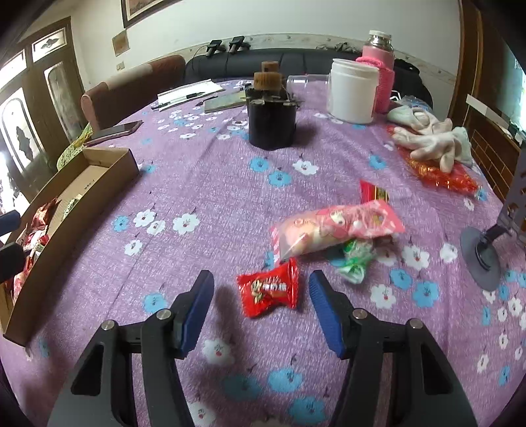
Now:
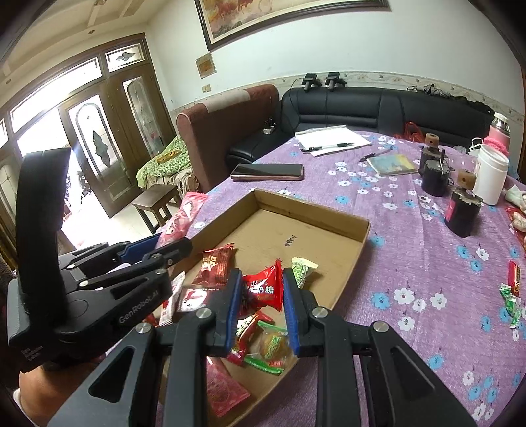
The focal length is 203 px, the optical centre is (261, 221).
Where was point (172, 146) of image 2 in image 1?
[88, 129]
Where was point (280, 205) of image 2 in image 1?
[94, 157]
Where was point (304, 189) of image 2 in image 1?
[125, 140]
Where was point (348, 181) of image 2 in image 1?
[168, 124]
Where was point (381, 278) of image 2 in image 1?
[133, 202]
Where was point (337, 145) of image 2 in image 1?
[186, 97]
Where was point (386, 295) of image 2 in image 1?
[128, 217]
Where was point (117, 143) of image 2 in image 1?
[38, 134]
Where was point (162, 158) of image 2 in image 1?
[78, 143]
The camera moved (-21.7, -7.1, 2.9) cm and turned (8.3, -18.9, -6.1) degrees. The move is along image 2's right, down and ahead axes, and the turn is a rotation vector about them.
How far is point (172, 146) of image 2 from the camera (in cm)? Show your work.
Match in image 1: (88, 129)
Lens distortion: too large to triangulate
Depth by eye ≈ 241.7 cm
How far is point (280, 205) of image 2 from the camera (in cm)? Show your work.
Match in image 1: (94, 157)
Lens distortion: too large to triangulate
Depth by eye ≈ 32.3 cm
